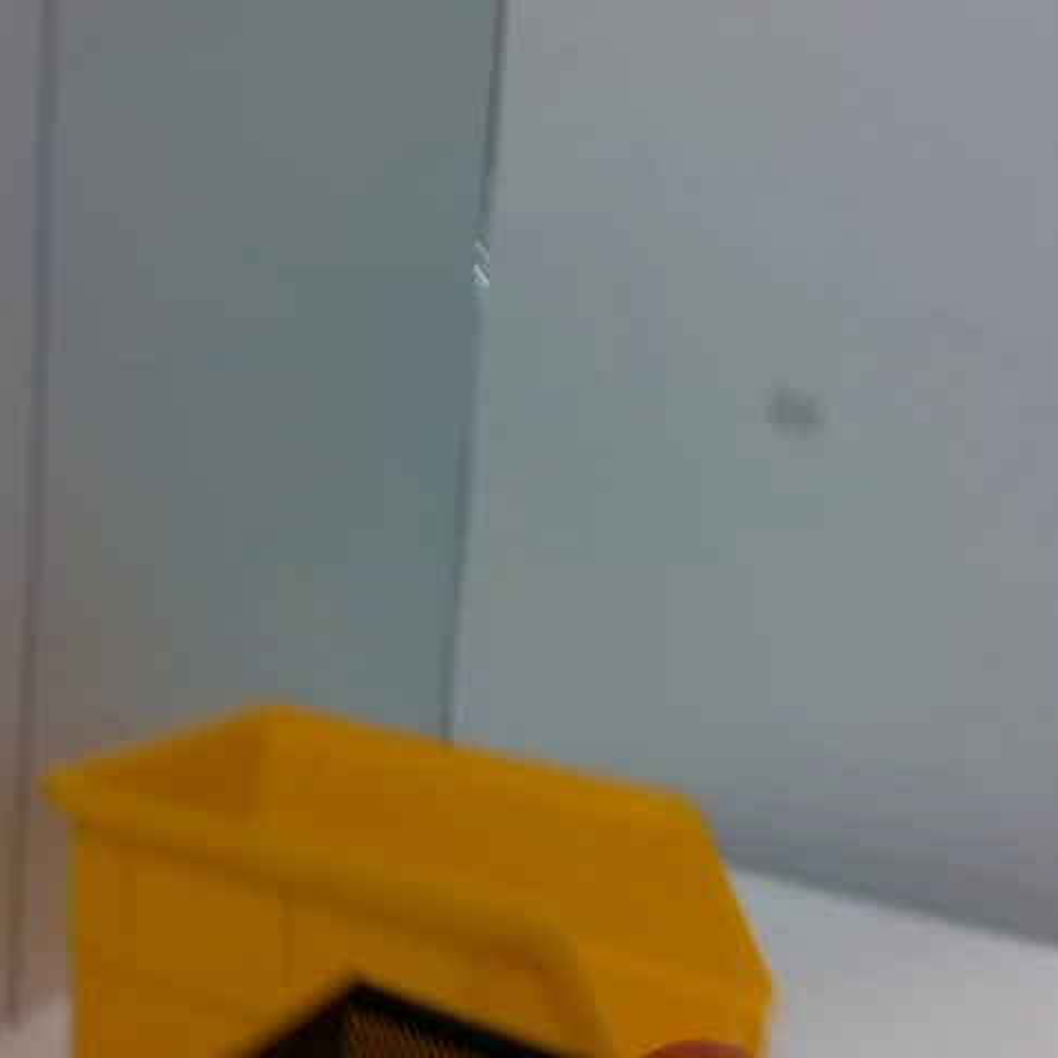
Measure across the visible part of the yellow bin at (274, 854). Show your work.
True span ≈ 22.9 cm
Opposite edges: (71, 881), (724, 881)
Span in pixels = 724 - 71 = 653 px
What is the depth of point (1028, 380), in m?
0.782
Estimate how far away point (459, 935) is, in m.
0.385
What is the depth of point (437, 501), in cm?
85.6
